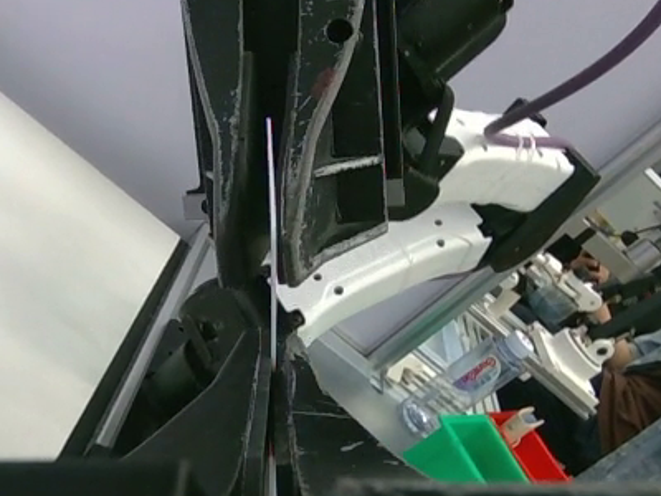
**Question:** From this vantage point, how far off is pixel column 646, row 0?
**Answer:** 679 millimetres.

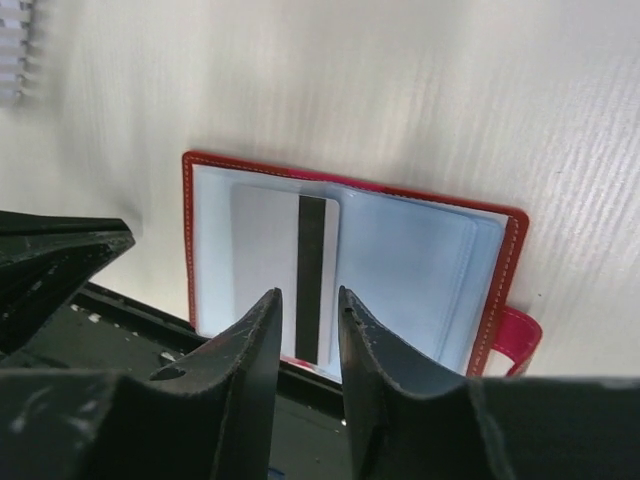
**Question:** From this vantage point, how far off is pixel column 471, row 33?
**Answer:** 137 millimetres.

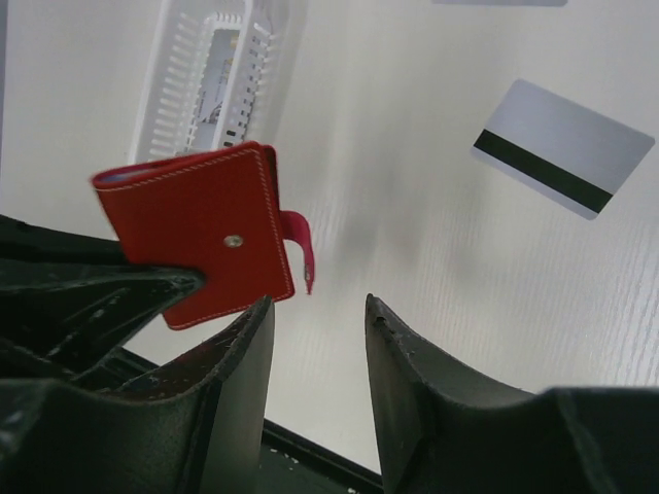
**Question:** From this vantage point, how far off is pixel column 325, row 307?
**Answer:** 326 millimetres.

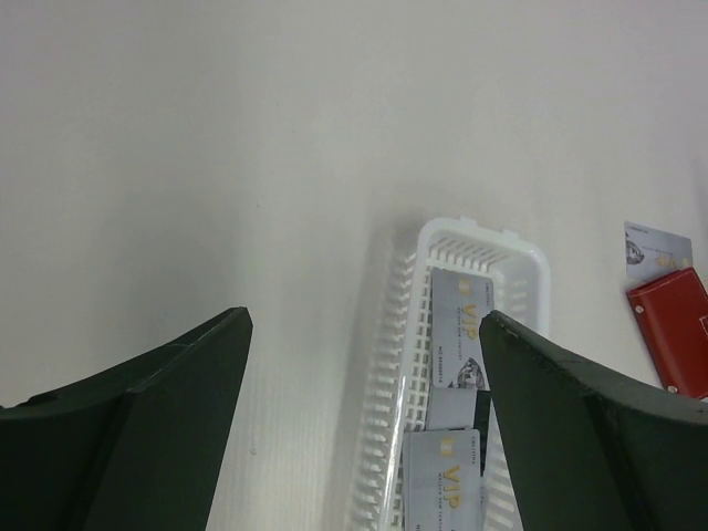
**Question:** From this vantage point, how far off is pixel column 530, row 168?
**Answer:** 378 millimetres.

